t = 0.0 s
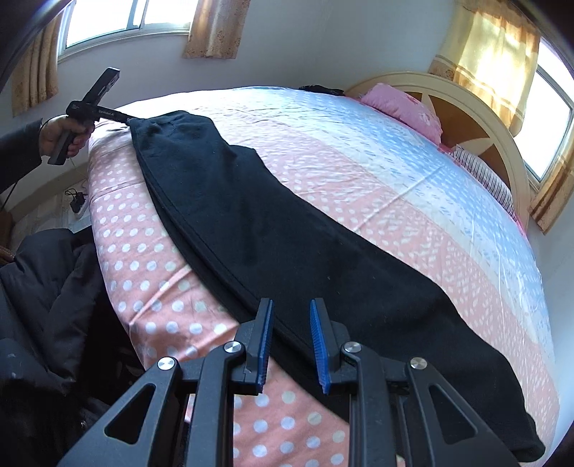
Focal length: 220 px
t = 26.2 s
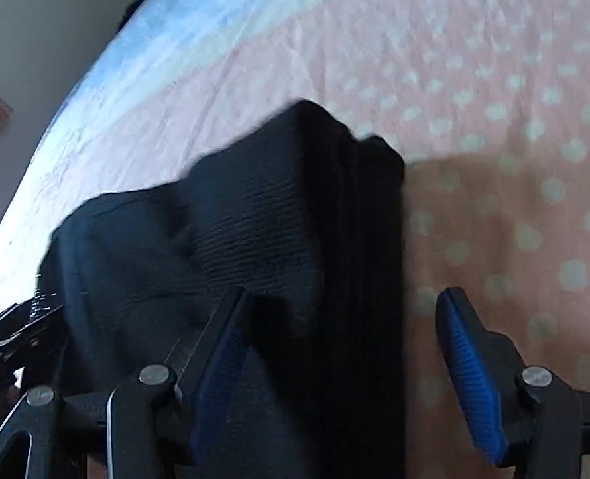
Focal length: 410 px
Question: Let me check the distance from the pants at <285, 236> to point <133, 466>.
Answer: 0.083m

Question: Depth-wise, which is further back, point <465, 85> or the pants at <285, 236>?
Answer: point <465, 85>

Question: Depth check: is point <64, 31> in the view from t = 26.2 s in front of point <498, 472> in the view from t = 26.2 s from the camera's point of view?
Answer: no

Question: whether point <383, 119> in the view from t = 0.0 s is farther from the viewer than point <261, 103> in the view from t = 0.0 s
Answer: yes

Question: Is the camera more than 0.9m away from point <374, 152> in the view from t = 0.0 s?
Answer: no

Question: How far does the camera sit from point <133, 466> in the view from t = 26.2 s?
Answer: 0.056m

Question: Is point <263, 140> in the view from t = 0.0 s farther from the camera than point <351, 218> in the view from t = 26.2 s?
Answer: yes

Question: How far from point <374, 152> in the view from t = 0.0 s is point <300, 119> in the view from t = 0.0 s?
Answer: 0.216m

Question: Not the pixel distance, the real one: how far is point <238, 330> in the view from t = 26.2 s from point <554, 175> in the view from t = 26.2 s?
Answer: 0.114m

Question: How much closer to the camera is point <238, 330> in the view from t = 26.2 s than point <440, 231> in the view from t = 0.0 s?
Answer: 0.230m

